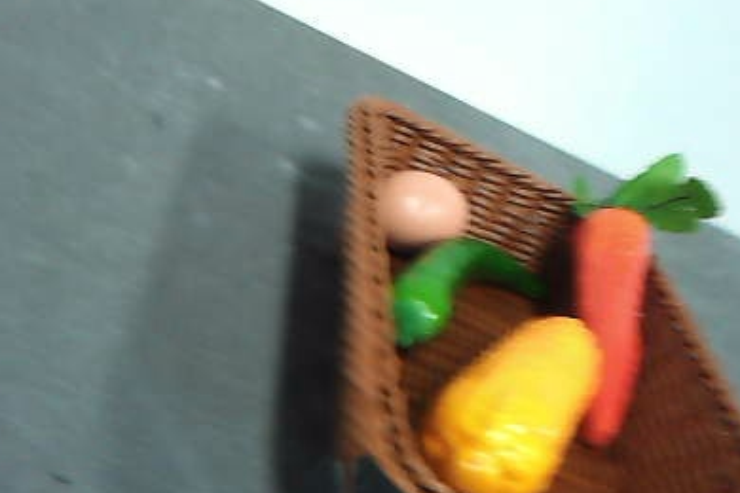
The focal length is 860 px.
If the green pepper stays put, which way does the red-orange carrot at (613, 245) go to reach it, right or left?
left
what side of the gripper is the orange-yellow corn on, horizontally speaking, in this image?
right
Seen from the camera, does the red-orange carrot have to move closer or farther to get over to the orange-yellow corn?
closer
